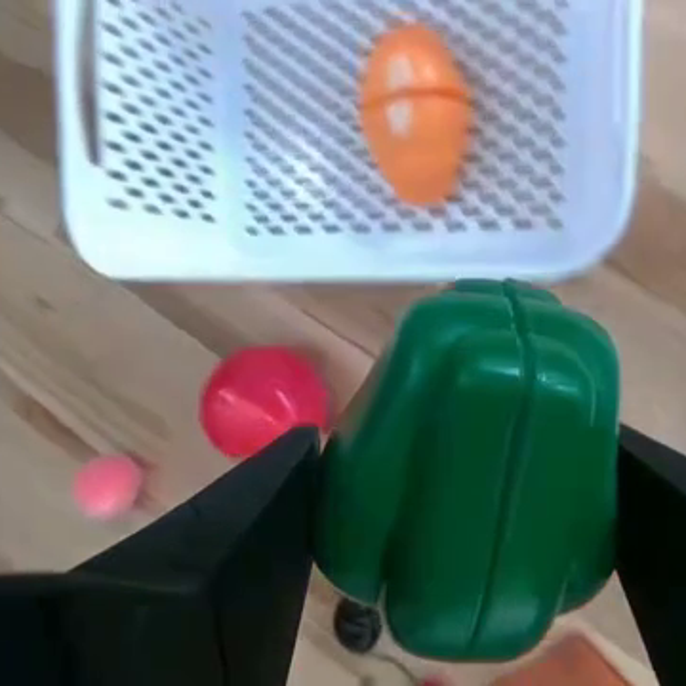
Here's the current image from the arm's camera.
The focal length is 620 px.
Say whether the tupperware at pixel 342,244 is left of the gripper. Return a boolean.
True
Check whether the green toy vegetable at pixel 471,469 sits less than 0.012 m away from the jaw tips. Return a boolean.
False
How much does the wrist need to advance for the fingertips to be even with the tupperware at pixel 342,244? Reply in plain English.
The approach depth from the fingertips to the tupperware at pixel 342,244 is about 184 mm.
